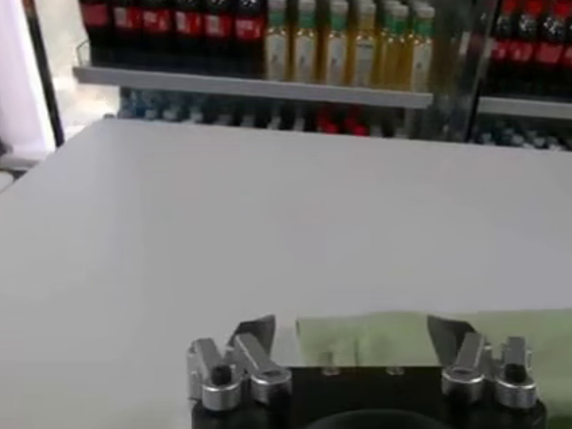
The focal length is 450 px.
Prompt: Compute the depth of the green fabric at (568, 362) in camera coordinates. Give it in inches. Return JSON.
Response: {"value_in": 11.2}

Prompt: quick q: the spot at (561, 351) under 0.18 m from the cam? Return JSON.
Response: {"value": false}

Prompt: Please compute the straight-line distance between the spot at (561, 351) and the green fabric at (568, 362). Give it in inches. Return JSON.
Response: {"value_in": 0.4}

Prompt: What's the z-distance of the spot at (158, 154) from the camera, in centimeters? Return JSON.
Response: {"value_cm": 55.6}

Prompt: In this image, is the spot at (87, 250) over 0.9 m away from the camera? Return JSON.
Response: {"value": false}

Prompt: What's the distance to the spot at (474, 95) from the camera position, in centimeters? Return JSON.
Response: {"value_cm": 101.1}

